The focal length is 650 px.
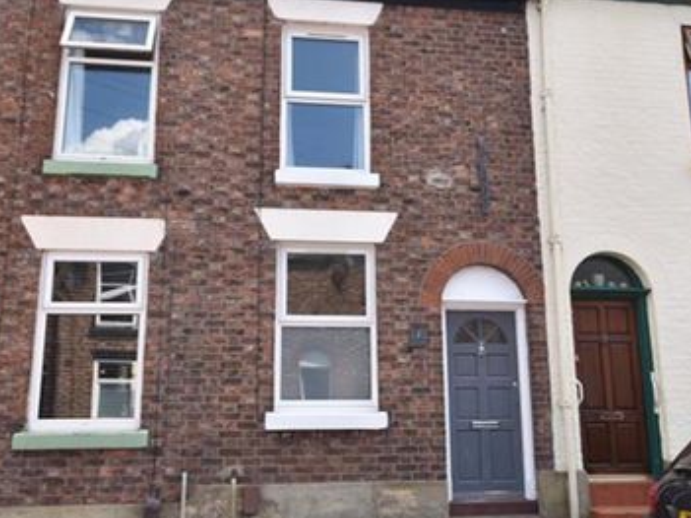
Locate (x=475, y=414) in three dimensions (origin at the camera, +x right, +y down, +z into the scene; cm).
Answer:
(144, 174, 714)

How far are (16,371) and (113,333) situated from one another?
1.00 metres

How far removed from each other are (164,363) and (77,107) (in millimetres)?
3140

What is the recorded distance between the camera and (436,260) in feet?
23.9

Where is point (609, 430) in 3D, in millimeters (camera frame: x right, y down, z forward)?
(3056, 1995, 7464)

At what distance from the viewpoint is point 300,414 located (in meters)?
6.66

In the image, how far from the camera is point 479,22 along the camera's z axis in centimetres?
812

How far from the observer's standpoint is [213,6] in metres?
7.65

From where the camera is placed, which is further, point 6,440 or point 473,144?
point 473,144

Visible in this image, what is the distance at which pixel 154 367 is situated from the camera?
663cm

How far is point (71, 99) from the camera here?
7.39 meters

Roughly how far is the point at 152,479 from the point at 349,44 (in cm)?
545

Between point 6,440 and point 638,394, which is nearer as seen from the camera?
point 6,440

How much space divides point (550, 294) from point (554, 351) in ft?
2.13

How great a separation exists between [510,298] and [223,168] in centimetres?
356

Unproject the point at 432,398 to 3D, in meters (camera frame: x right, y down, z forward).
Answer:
(0.93, 1.52, 6.94)

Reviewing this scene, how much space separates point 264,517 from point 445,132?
473 centimetres

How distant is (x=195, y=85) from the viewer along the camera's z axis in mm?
7398

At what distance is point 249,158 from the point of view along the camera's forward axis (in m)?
7.27

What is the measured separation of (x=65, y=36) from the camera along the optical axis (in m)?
7.29
